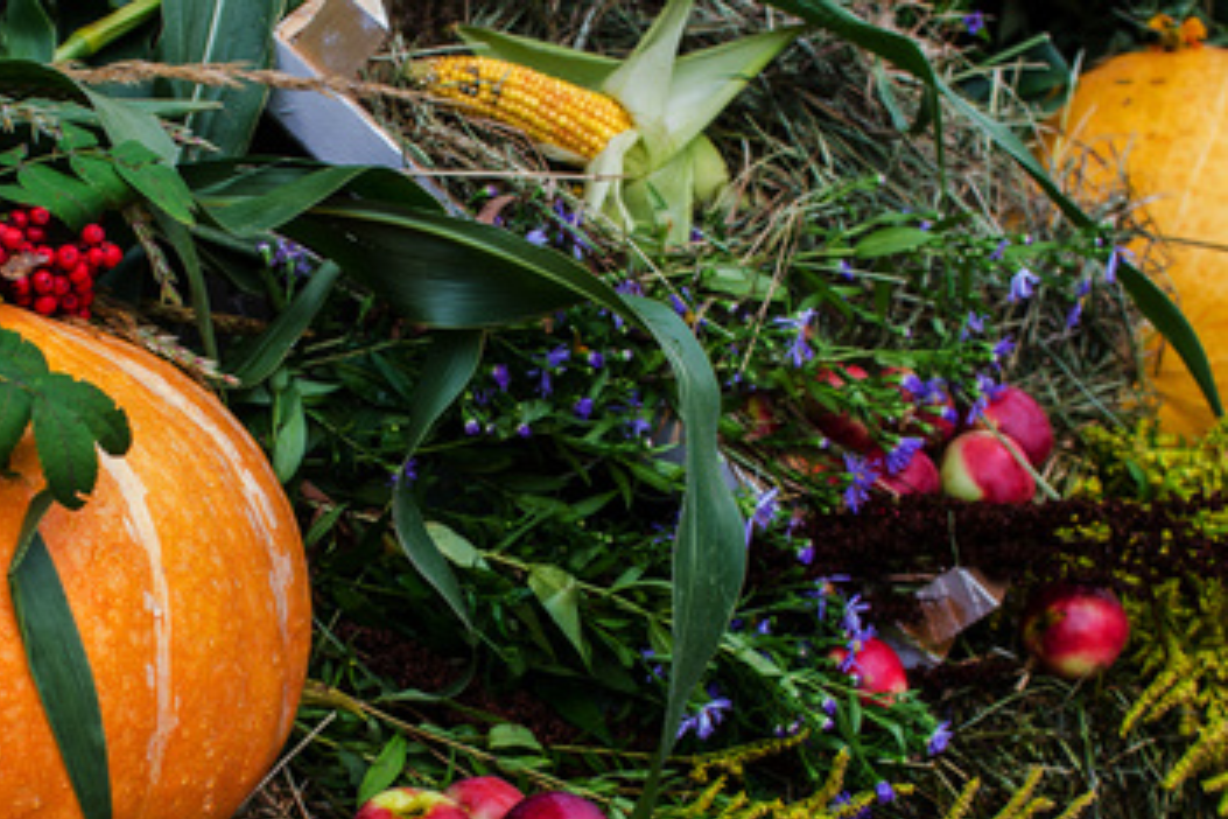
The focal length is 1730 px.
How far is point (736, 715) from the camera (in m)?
0.922
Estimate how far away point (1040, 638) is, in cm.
103.2
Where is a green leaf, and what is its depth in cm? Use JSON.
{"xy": [694, 547], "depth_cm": 74.9}
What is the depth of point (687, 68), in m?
1.123
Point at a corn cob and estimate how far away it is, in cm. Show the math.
Pixel: (530, 103)
Edge pixels: (414, 64), (624, 131)
Size in pixels = sqrt((624 - 414)^2 + (131 - 64)^2) = 220 px
Real size ≈ 13.6 cm
Distance from the camera = focal length * real size / size in pixels = 1730 * 13.6 / 220 = 106.9 cm
